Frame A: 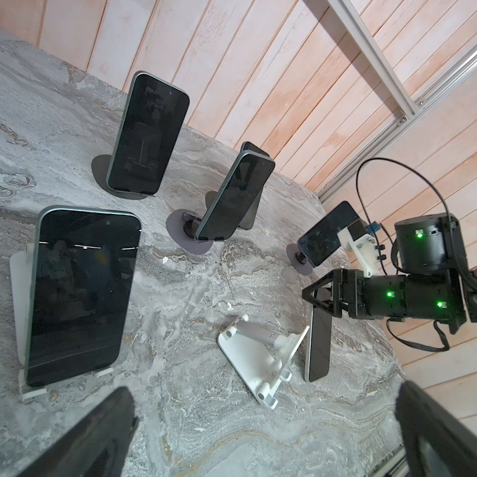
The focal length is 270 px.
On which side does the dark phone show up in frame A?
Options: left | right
right
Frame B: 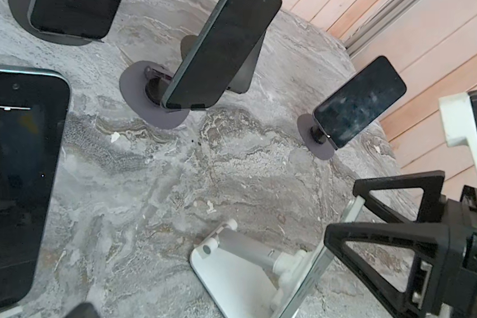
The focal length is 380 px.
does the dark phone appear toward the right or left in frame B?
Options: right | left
right
